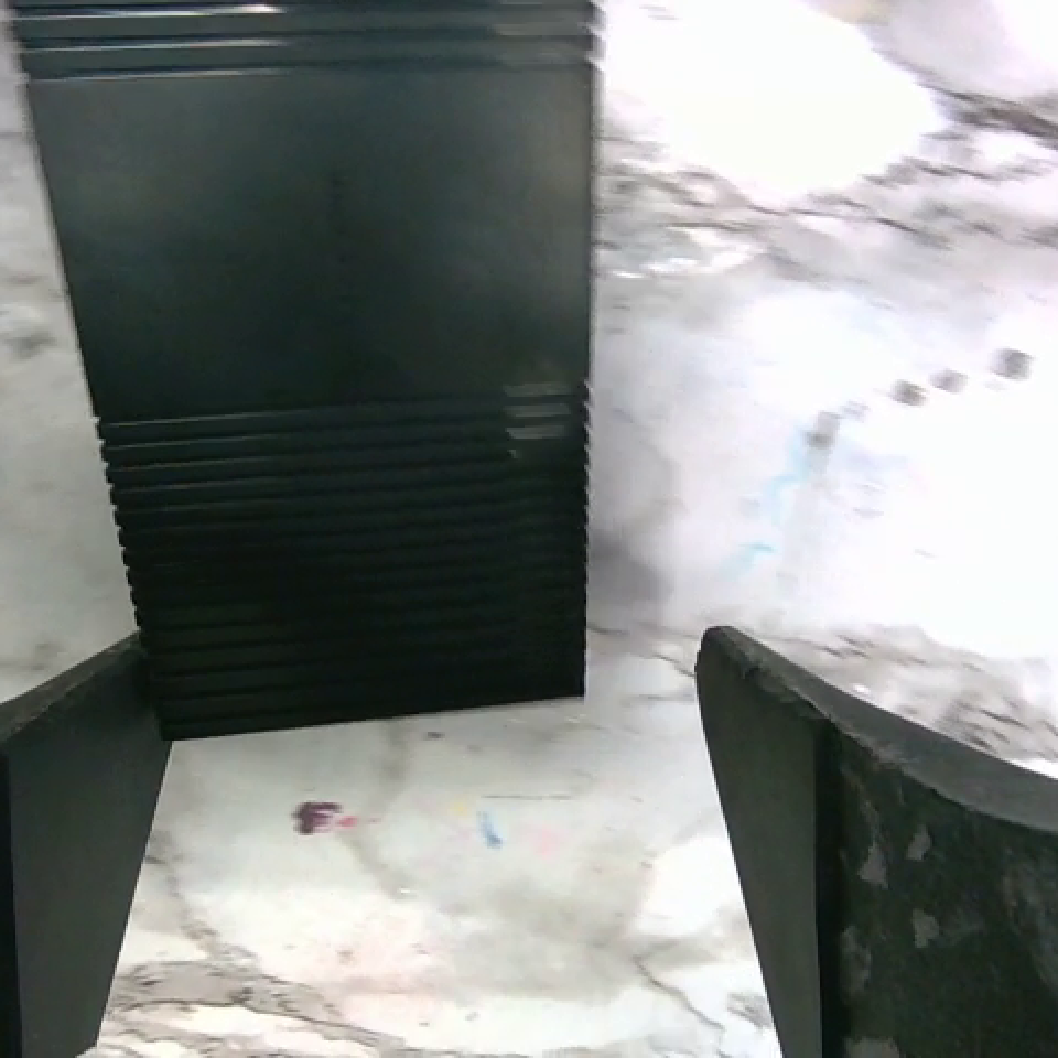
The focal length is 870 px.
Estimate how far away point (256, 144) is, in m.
0.098
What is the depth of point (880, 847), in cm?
8.1
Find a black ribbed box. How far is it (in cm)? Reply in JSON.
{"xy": [322, 208], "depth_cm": 10.2}
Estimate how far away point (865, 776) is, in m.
0.085
